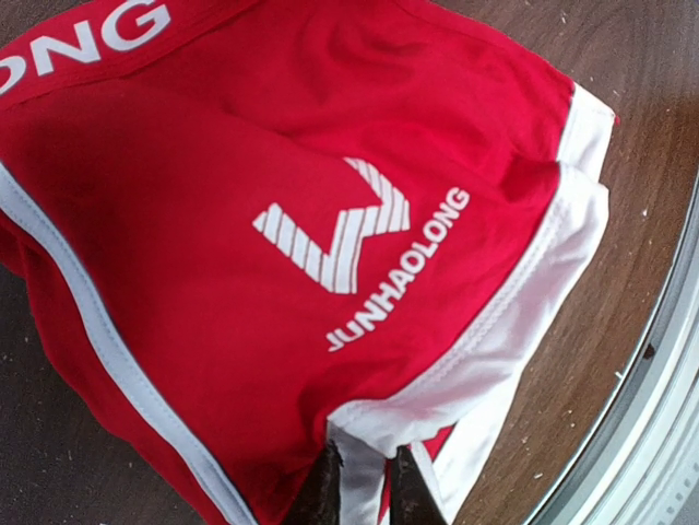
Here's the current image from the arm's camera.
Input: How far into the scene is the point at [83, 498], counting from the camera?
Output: 95 millimeters.
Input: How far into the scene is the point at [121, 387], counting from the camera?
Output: 79 millimeters.
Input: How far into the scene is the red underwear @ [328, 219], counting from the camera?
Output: 96 millimeters.
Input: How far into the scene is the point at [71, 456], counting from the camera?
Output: 95 millimeters.
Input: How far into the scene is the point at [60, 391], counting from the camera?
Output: 94 millimeters.
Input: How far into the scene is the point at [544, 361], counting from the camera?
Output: 126 millimeters.
